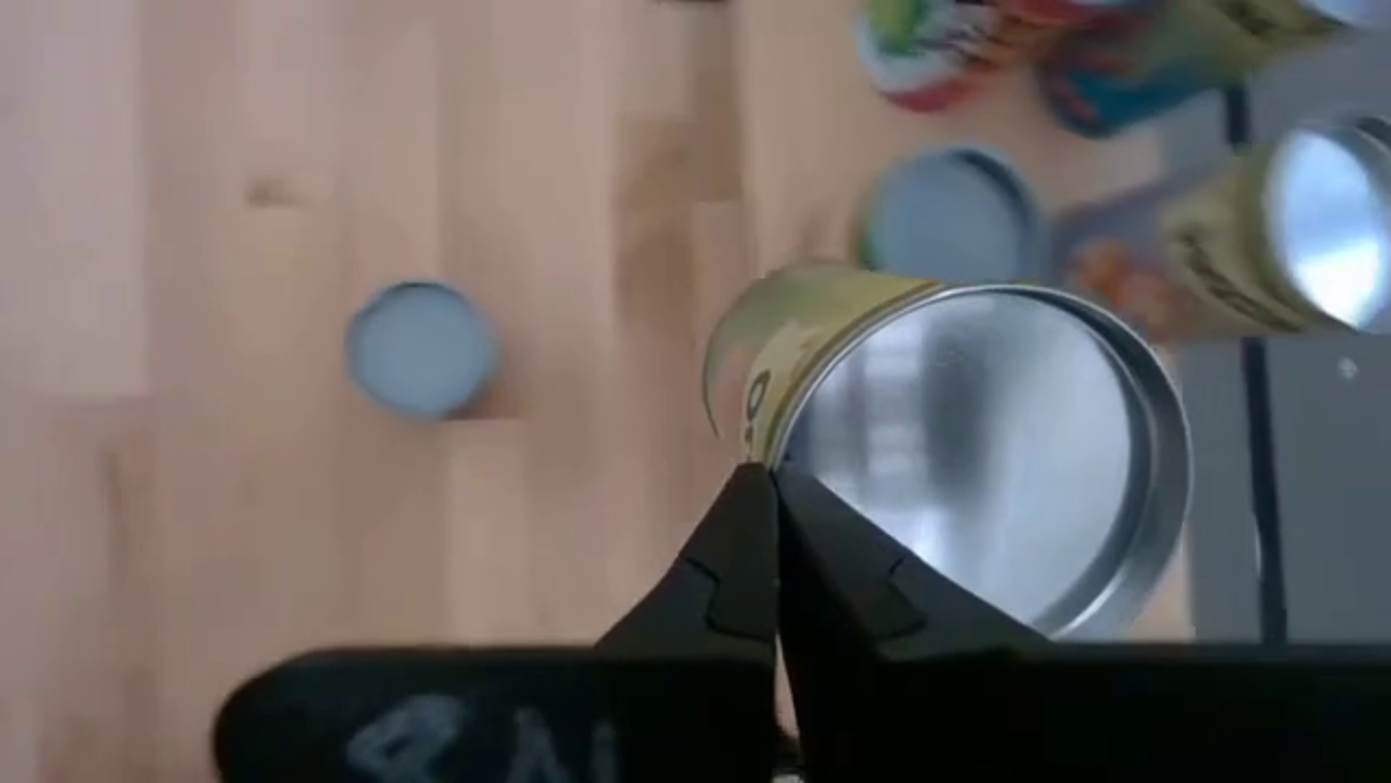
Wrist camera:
[request] How wide is the blue-grey lid seen at 422,340 where the fingers would close on it? Roughly is fine. Reply in plain English.
[reply] The blue-grey lid seen at 422,340: about 6 cm.
[request] Between the can seen at 1239,251 and the blue-grey lid seen at 422,340, which is further from where the shot was taken? Reply in plain English.
[reply] The farther one is the blue-grey lid.
